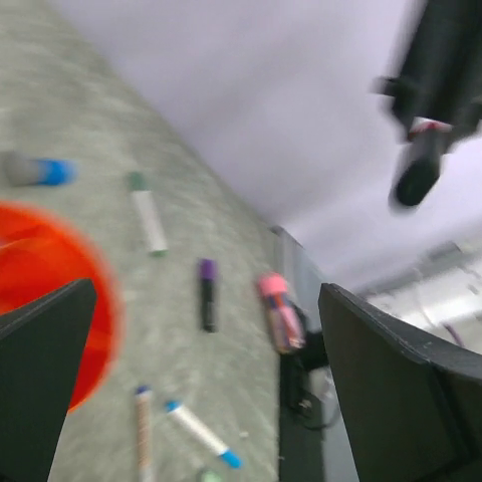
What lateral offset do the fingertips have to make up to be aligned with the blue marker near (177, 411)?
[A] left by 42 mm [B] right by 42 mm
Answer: A
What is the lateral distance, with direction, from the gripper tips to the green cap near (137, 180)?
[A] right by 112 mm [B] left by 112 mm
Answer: B
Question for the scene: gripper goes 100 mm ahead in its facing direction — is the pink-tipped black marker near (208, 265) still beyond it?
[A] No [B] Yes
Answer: B
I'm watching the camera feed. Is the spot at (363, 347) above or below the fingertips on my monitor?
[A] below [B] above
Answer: A
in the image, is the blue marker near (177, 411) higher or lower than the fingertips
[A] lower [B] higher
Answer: A
